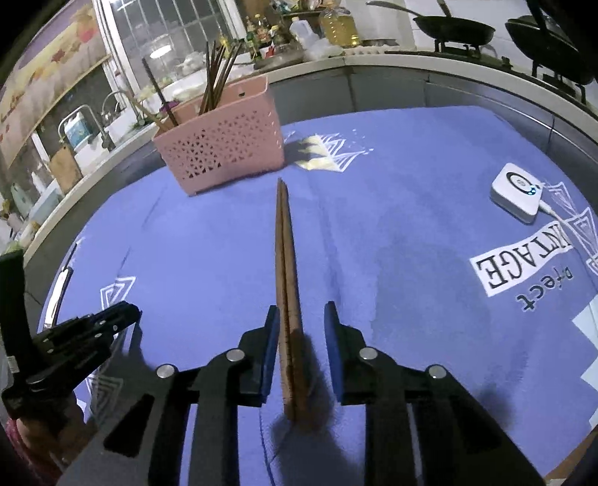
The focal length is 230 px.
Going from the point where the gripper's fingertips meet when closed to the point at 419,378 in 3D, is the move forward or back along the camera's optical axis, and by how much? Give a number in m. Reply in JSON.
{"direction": "back", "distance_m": 0.065}

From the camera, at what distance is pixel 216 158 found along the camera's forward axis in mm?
260

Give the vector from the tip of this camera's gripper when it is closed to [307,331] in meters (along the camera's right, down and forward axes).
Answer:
(0.003, 0.013, 0.015)

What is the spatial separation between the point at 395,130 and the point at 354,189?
17.6 cm

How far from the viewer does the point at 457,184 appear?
0.196 meters

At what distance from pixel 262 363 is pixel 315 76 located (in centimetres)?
90.5

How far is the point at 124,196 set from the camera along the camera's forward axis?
44.5cm

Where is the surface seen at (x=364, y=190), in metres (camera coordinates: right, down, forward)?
(0.062, -0.064, 0.216)

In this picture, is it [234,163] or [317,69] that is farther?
[317,69]

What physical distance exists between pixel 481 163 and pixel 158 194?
0.508 metres

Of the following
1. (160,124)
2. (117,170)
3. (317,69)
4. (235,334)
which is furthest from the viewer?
(317,69)

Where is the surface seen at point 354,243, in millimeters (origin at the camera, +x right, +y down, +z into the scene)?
(41, -9, 178)

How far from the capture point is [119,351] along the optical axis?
16.6cm

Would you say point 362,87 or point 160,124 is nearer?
point 160,124

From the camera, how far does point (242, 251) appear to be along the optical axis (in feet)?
0.670

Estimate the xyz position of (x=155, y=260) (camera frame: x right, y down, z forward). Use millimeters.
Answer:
(-170, 5, 231)

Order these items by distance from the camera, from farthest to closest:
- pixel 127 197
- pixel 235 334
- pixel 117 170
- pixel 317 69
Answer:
pixel 317 69 > pixel 117 170 > pixel 127 197 > pixel 235 334

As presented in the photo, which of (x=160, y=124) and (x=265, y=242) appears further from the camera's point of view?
(x=160, y=124)

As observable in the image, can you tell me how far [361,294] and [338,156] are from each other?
193mm

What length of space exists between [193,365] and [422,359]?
159 mm

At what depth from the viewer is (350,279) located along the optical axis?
0.160 meters

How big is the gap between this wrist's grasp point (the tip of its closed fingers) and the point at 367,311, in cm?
4.4

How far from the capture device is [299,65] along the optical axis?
60.4cm

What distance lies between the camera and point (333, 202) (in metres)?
0.214

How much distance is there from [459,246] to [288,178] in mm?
196

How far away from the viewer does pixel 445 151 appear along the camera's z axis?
9.31 inches

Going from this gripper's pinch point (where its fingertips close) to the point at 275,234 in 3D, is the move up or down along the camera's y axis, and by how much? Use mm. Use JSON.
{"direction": "up", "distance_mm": 55}
